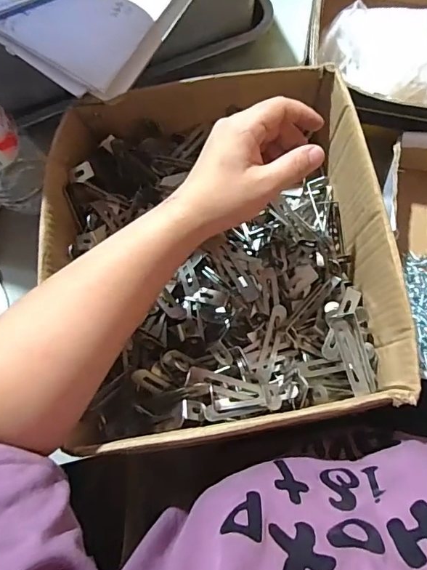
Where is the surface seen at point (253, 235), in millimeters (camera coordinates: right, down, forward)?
(43, -52, 445)

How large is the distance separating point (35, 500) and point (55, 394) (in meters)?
0.058

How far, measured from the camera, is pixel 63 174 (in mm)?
396

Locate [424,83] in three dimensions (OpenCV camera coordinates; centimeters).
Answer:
(22.5, -21.4, 42.9)

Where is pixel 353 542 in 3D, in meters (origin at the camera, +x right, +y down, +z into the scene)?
(0.085, 0.153, 0.270)

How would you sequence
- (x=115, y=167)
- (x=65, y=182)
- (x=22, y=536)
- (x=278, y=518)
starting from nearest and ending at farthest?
(x=22, y=536) < (x=278, y=518) < (x=65, y=182) < (x=115, y=167)

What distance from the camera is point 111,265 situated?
0.311 meters

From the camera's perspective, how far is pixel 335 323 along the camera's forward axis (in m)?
0.404

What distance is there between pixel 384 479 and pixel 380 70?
0.425m

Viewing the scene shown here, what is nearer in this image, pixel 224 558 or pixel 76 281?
pixel 224 558

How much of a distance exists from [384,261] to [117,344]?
218 millimetres

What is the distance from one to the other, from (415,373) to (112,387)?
243mm

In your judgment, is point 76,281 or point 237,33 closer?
point 76,281

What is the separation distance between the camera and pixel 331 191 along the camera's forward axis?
45.0cm

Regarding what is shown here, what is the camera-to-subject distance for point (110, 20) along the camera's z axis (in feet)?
1.189

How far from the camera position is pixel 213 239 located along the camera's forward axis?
0.435 metres

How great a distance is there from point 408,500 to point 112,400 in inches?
9.39

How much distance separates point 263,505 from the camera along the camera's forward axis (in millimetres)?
288

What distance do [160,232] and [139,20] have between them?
19.4 cm

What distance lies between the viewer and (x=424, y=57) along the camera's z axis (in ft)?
1.494

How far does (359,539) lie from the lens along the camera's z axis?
0.271 m

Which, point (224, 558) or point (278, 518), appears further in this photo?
point (278, 518)

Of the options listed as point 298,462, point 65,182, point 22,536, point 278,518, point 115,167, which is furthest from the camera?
point 115,167
